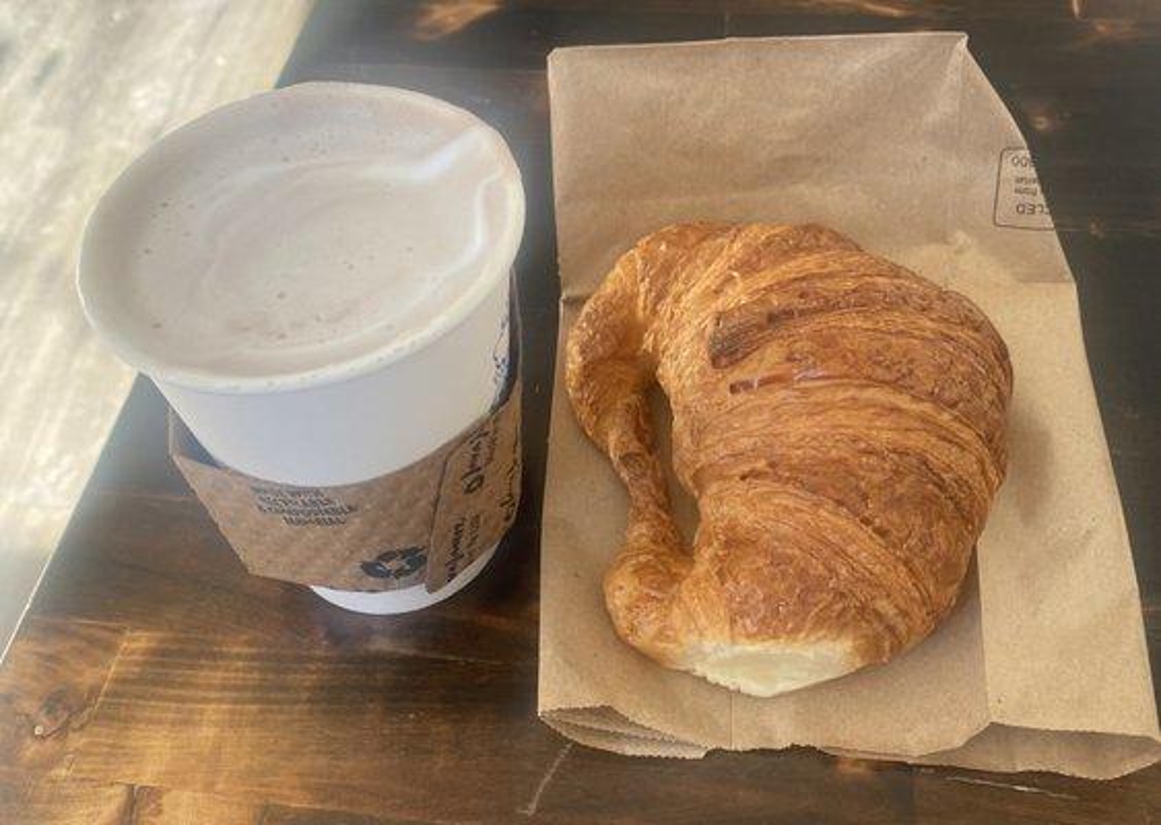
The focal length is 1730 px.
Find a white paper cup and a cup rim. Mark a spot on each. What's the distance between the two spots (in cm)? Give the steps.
White paper cup: pixel (293, 232), depth ≈ 38.8 cm
Cup rim: pixel (318, 372), depth ≈ 35.8 cm
Difference across the image ≈ 3.4 cm
Depth difference = 38.8 - 35.8 = 3.0 cm
Total distance = sqrt(difference across the image^2 + depth difference^2) = sqrt(3.4^2 + 3.0^2) = 4.5 cm
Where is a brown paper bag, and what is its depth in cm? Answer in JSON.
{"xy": [943, 225], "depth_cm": 51.8}
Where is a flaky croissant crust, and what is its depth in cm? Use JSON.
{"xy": [788, 446], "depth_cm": 42.7}
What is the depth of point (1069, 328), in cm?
49.3
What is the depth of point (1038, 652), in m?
0.426
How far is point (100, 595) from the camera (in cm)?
46.7
